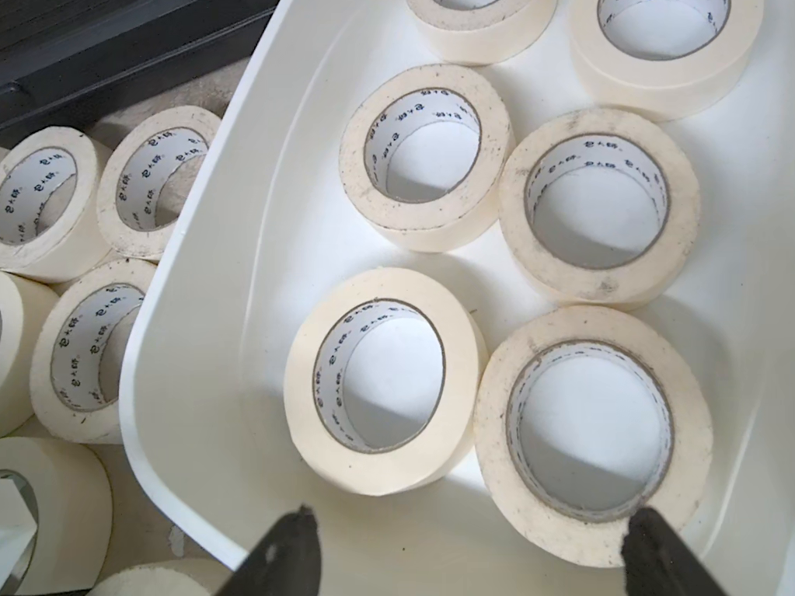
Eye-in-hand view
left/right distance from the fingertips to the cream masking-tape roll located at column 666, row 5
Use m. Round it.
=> Looks like 0.14 m to the right.
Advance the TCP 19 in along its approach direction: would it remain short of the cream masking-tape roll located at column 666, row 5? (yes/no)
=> No
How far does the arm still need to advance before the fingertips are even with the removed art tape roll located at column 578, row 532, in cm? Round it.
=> Approximately 10 cm.
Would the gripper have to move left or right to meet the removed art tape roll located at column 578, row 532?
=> The removed art tape roll located at column 578, row 532? right.
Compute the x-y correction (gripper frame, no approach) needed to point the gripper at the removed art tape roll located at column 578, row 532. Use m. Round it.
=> Move 0.05 m to the right and 0.14 m down.
